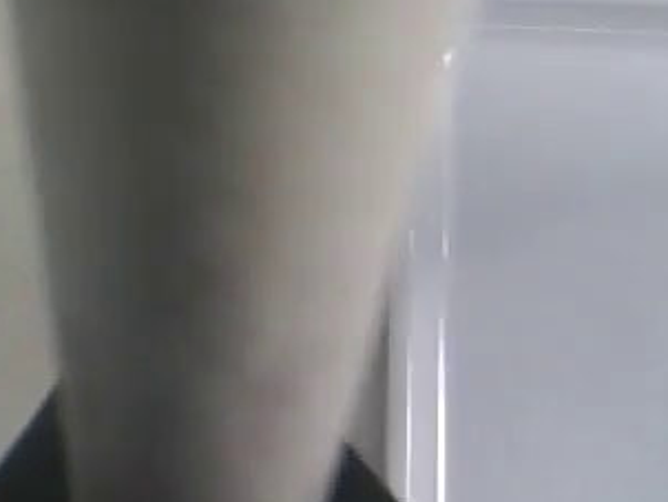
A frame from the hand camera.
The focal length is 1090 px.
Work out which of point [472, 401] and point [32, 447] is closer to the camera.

The closer one is point [32, 447].

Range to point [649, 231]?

Point [649, 231] sits about 353 mm away.

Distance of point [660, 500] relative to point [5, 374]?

It comes to 194 mm.

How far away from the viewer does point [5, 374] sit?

Somewhere near 337 mm.

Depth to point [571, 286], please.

348 mm or so.

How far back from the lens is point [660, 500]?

Roughly 331 mm from the viewpoint.

